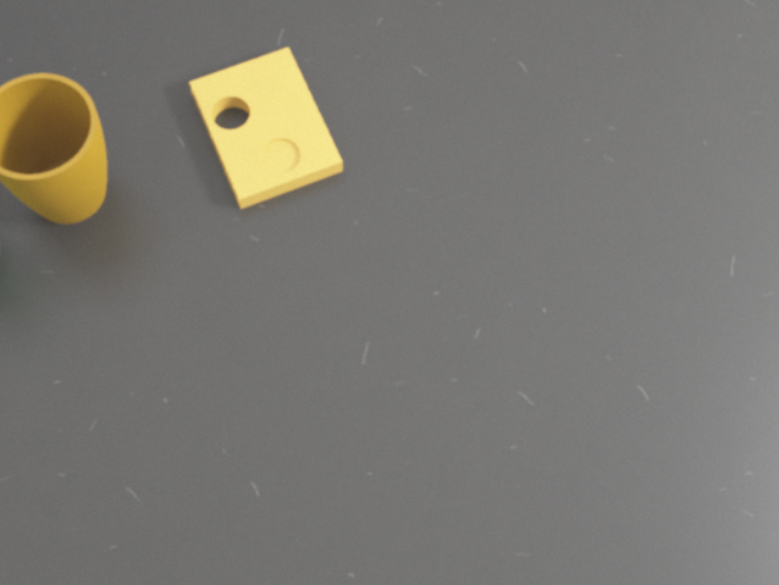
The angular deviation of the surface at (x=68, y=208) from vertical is 10 deg.
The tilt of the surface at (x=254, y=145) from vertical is 89 deg.
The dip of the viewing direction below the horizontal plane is 68 deg.
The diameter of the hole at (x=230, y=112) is 3.3 centimetres.
